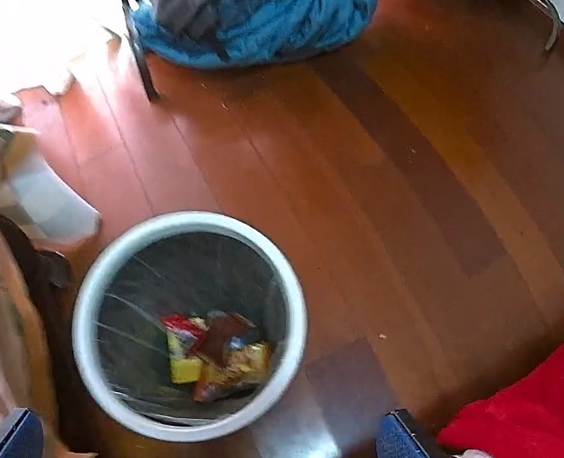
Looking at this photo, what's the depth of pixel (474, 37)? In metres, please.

Pixel (474, 37) sits about 1.088 m away.

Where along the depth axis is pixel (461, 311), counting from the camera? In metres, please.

It's roughly 0.689 m from the lens.

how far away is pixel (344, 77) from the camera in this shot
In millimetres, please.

Approximately 958 mm.

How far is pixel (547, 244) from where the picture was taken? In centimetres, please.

Looks like 75.9 cm.

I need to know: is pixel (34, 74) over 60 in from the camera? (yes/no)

no

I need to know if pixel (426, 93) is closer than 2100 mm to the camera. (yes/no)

yes

